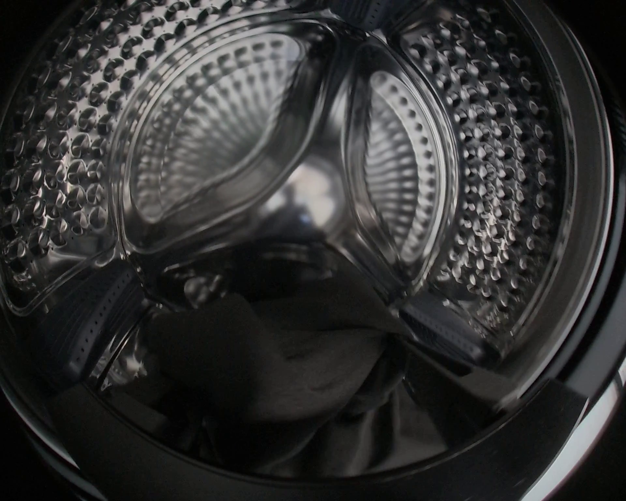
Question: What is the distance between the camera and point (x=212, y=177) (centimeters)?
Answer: 15

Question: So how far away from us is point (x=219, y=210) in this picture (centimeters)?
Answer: 16

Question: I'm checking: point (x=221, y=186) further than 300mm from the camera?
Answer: no

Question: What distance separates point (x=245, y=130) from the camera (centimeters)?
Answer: 14

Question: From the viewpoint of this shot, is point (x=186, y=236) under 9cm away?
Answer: no

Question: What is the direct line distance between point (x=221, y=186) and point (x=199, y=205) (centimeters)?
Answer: 4

